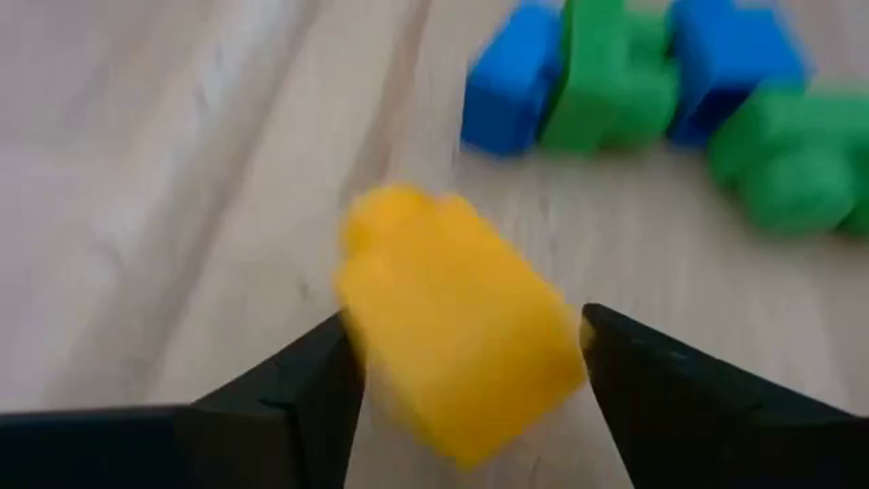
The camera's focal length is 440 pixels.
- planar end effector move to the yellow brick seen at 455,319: 1cm left, 1cm up
